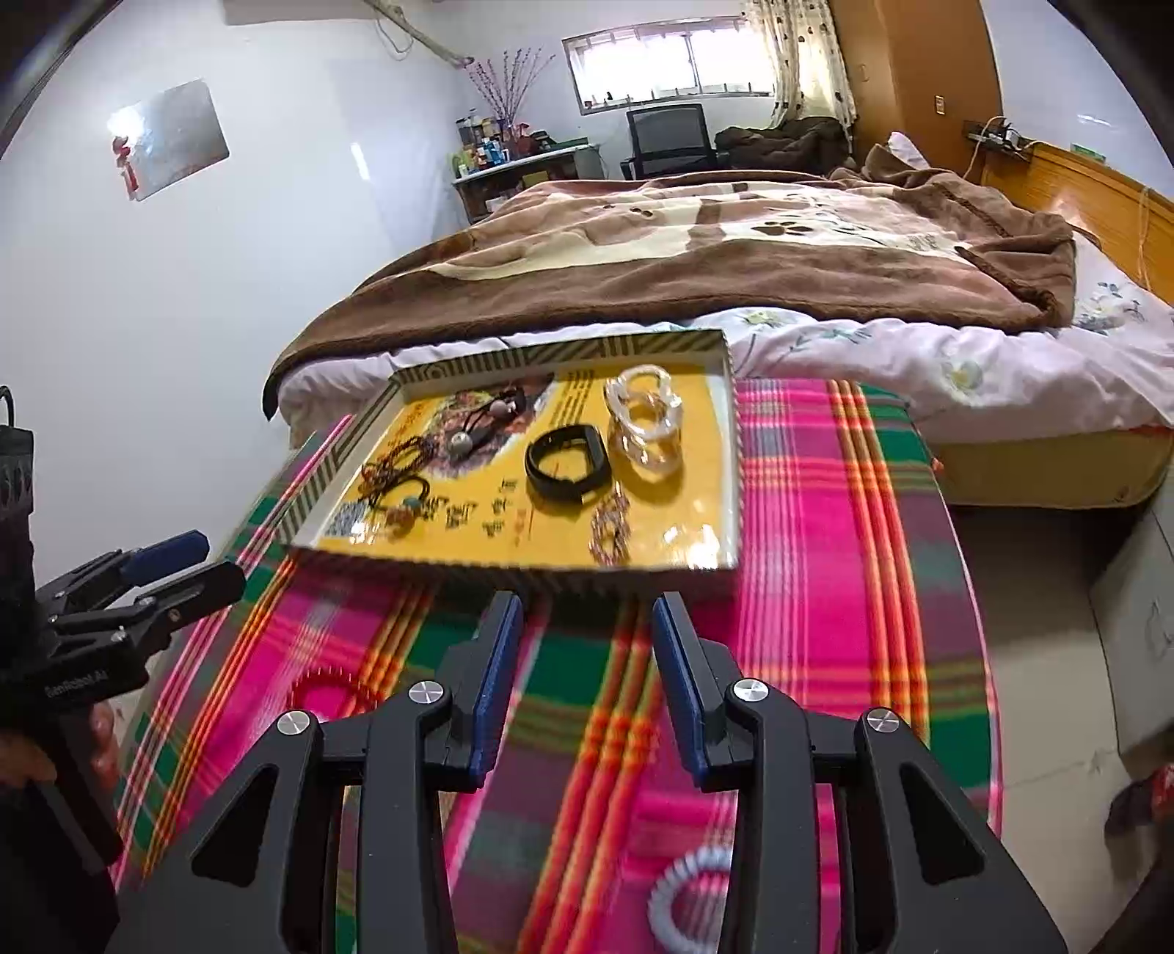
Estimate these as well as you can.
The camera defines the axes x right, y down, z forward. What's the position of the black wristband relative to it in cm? (-1.6, -0.3, 27.7)
